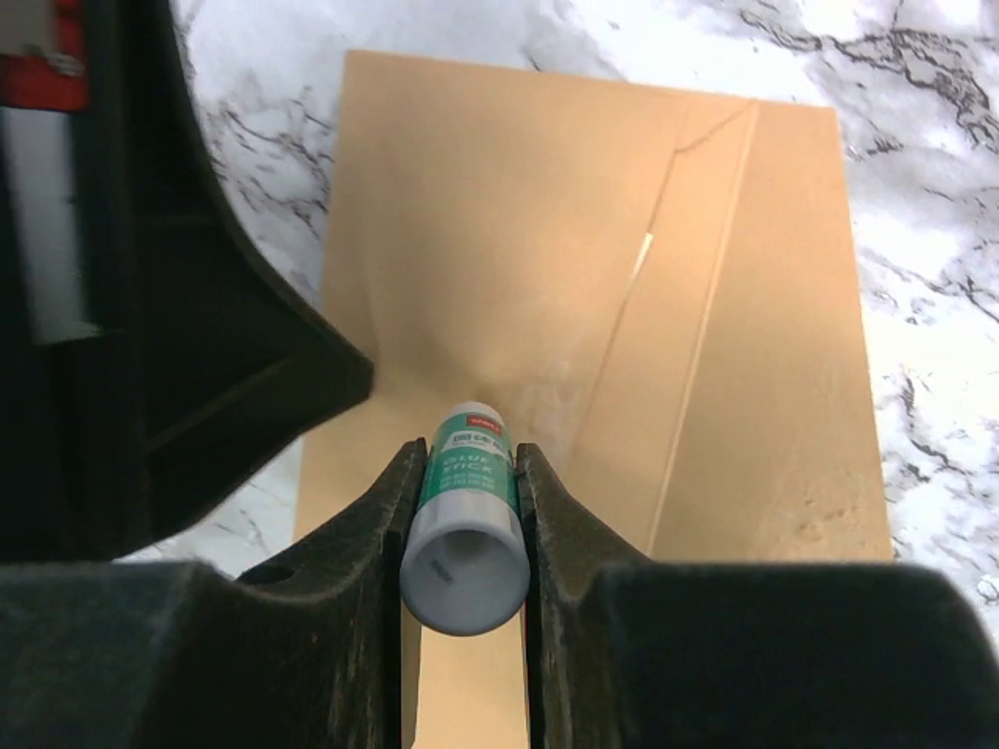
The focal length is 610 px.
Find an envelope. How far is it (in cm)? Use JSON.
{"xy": [609, 261], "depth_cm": 16.6}
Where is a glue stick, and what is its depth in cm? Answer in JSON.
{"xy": [465, 570], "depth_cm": 9.5}
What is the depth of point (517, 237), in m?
0.169
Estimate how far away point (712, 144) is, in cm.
15.7
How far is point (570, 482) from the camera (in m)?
0.179
